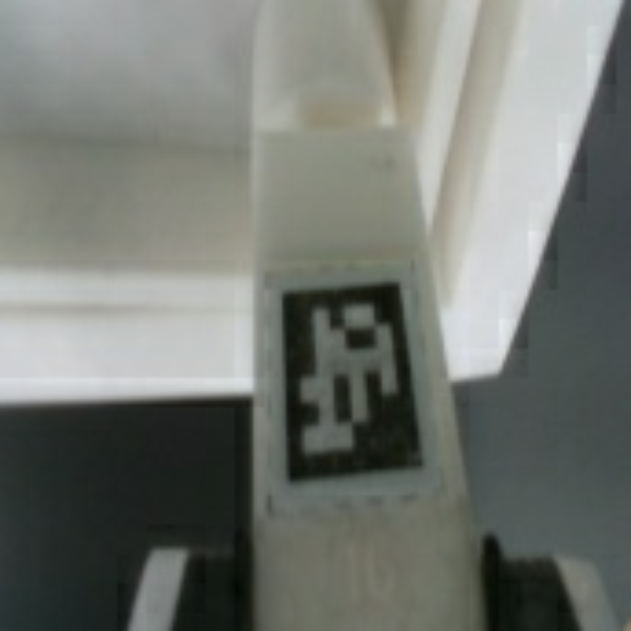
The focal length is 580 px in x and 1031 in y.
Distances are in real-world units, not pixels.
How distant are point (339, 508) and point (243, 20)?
0.283 feet

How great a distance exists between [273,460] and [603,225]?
147mm

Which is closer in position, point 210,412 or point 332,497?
point 332,497

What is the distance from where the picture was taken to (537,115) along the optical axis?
0.122m

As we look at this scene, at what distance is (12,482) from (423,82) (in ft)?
0.587

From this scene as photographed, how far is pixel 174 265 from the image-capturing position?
0.463 ft

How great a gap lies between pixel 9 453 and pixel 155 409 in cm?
5.5

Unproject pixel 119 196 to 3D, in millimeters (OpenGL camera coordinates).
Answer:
(-49, 17, -147)

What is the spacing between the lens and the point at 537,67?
0.383 ft

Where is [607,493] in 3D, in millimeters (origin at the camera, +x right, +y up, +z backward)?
(135, -46, -268)

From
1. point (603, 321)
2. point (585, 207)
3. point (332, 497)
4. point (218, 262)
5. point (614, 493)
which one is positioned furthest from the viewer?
point (614, 493)

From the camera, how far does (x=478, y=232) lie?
138mm

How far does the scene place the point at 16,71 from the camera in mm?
141

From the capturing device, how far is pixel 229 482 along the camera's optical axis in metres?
0.236

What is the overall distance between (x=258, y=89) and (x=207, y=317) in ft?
0.121

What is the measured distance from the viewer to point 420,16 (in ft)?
0.433

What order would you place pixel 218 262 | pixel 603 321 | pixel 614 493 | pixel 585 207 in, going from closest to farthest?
pixel 218 262 < pixel 585 207 < pixel 603 321 < pixel 614 493

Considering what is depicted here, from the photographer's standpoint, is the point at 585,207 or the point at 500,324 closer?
the point at 500,324

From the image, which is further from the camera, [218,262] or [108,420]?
[108,420]

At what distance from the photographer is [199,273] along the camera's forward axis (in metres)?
0.142

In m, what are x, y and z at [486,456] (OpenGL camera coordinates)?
(0.072, -0.033, -0.243)

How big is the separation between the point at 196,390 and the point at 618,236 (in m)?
0.137

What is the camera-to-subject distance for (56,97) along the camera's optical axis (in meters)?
0.146
